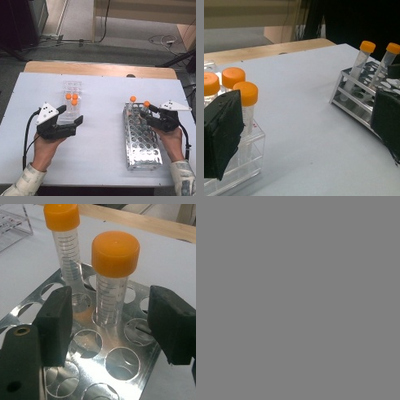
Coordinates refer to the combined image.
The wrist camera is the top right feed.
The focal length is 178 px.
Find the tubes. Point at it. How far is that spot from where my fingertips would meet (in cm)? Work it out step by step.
Where the fingertips would meet: pixel (303, 109), depth ≈ 11.4 cm
Tubes: pixel (233, 80), depth ≈ 15.4 cm
Forward = object depth - fingertip depth = 15.4 - 11.4 = 4.0 cm
Right of the fingertips ≈ -5.7 cm
Down from the fingertips ≈ -2.3 cm
Straight-line distance = sqrt(forward^2 + right^2 + down^2) = sqrt(4.0^2 + (-5.7)^2 + (-2.3)^2) = 7.3 cm
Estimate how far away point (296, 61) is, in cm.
46.2
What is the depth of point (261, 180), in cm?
21.0
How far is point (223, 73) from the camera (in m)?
0.157
